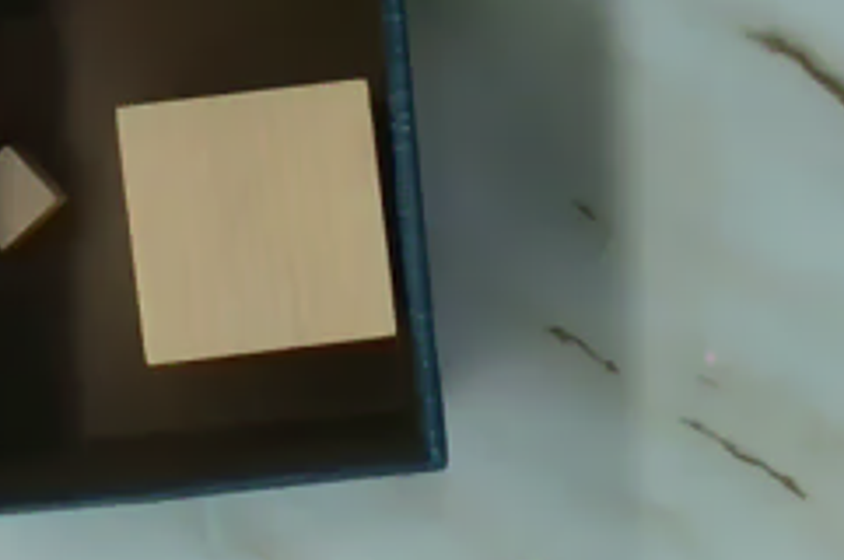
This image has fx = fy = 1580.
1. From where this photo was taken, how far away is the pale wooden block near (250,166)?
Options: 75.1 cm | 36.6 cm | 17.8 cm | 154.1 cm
36.6 cm
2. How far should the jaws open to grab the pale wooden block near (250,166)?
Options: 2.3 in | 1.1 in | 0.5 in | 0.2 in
2.3 in
